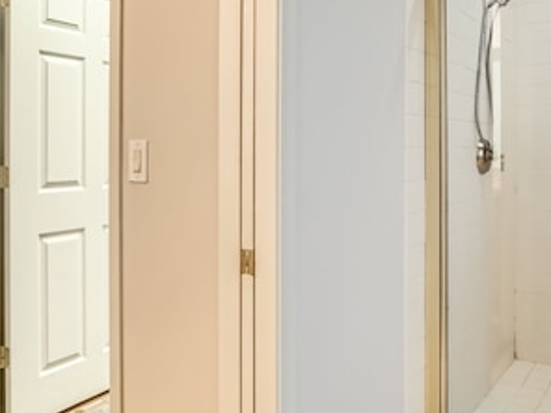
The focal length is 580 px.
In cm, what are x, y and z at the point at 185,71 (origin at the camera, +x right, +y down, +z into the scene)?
(-24, -37, 158)

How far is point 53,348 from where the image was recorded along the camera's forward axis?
2.53m

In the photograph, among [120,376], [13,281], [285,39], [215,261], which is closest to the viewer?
[285,39]

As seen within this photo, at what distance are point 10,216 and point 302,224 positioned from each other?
144cm

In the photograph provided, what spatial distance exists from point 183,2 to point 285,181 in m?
0.61

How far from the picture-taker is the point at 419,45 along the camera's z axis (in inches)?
78.1

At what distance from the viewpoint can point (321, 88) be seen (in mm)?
1450

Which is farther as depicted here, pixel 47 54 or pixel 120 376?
pixel 47 54

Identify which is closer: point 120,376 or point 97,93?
point 120,376

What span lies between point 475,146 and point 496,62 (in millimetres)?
473

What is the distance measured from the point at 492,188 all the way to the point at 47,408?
7.01 ft

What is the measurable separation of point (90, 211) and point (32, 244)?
0.30 metres

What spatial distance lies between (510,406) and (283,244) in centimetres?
173

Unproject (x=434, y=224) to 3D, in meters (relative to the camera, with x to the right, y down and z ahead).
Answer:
(0.58, 0.06, 2.08)

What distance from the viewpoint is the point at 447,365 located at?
2.17 meters

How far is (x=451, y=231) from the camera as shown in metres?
2.18

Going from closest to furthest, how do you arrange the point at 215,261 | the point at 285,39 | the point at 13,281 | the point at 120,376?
the point at 285,39 < the point at 215,261 < the point at 120,376 < the point at 13,281

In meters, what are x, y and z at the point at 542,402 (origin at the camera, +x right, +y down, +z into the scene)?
(1.18, 0.86, 2.55)

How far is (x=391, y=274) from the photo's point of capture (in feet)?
6.05

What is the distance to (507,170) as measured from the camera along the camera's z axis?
280 cm

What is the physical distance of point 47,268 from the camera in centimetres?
248

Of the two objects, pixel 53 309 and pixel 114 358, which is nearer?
pixel 114 358

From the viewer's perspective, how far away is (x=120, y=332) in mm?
1834
